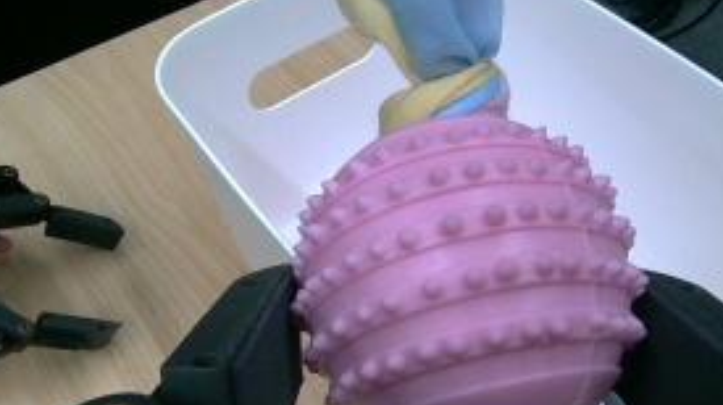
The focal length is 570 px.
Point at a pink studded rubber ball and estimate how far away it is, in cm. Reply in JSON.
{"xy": [471, 282], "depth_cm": 7.6}
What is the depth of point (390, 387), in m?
0.080
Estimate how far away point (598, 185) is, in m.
0.090
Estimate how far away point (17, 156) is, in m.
0.403
